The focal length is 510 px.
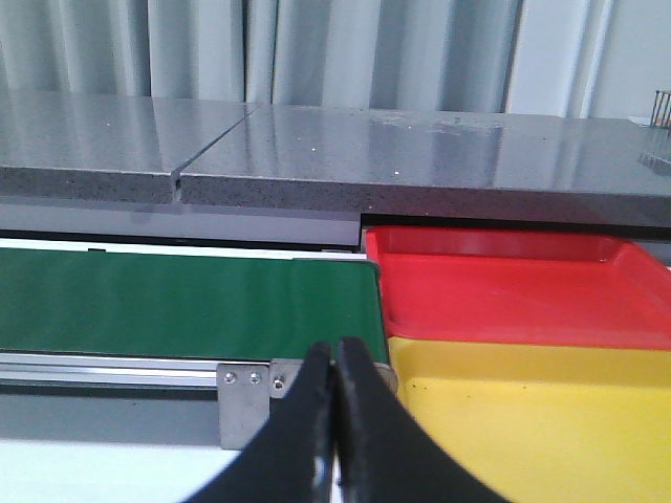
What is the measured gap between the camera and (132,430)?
362 mm

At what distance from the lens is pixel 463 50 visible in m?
1.19

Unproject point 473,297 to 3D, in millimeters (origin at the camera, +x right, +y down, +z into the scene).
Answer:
(151, 62, 553)

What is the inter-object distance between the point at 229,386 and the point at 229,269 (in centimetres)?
13.4

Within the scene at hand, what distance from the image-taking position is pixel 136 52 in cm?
117.9

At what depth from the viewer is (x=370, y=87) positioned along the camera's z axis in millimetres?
1190

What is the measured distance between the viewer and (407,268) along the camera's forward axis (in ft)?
2.01

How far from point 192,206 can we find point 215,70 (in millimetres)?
639

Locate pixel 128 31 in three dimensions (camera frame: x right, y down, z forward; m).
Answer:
(-0.451, -0.459, 1.154)

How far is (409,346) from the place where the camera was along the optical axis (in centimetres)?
41.8

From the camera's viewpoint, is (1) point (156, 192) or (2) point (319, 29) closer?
(1) point (156, 192)

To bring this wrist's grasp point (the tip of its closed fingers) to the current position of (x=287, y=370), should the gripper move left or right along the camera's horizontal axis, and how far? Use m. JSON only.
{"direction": "left", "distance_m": 0.031}

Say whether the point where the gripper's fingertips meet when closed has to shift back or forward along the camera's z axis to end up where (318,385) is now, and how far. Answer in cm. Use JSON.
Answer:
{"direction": "back", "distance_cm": 2.6}

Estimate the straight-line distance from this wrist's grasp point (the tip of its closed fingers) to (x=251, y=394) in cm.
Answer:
23.2

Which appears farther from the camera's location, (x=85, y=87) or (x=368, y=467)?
(x=85, y=87)

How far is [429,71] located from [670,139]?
504 mm

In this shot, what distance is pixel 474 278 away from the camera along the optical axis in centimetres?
59.5

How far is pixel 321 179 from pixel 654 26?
95.1 cm

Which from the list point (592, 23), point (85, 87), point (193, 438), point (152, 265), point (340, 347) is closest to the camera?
point (340, 347)

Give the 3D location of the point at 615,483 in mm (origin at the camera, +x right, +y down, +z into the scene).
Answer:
(180, 155, 329)

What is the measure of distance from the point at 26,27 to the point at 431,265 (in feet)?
3.73

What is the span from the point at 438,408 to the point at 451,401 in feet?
0.04

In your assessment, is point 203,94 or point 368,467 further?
point 203,94

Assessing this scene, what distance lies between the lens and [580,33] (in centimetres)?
112.7

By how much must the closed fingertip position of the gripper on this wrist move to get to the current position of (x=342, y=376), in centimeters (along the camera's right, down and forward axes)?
(-0.1, -0.7, -2.3)

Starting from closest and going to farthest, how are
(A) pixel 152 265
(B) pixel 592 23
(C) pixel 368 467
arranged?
(C) pixel 368 467 → (A) pixel 152 265 → (B) pixel 592 23

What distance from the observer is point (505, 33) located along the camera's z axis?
1.16 m
